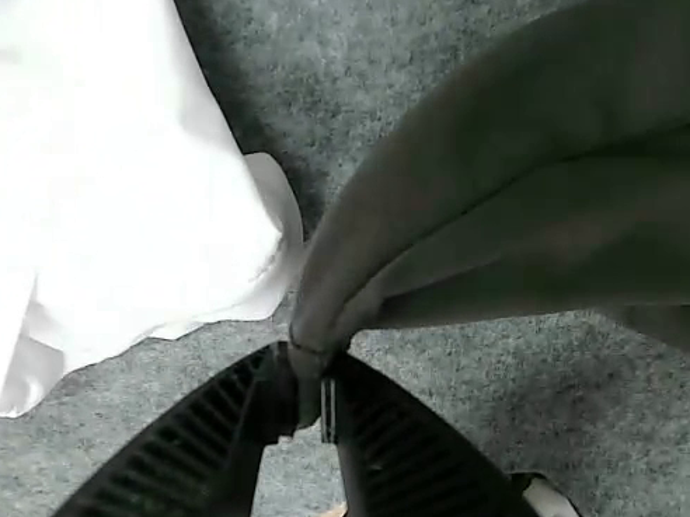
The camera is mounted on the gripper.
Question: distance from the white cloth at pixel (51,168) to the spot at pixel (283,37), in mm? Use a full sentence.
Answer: In the real scene, the white cloth at pixel (51,168) and the spot at pixel (283,37) are separated by 71 millimeters, point to point.

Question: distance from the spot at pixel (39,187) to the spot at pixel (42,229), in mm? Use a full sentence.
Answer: In the real scene, the spot at pixel (39,187) and the spot at pixel (42,229) are separated by 12 millimeters, point to point.

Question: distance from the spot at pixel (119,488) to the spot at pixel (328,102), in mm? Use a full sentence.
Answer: In the real scene, the spot at pixel (119,488) and the spot at pixel (328,102) are separated by 125 millimeters, point to point.

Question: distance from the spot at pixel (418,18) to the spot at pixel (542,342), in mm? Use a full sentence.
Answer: In the real scene, the spot at pixel (418,18) and the spot at pixel (542,342) are separated by 117 millimeters, point to point.

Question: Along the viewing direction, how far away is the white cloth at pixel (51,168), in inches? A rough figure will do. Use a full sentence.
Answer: From the viewpoint of this photo, the white cloth at pixel (51,168) is 6 inches away.

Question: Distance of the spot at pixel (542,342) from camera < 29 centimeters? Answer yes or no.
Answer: yes

